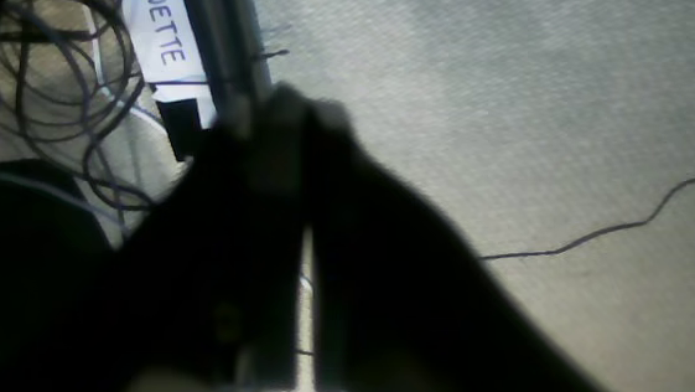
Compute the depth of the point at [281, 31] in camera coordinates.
Roughly 65.0 cm.
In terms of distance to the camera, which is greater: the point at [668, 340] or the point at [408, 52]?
The point at [668, 340].
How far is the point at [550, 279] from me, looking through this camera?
Roughly 86.2 cm.
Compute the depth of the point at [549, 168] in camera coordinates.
Roughly 76.9 cm.
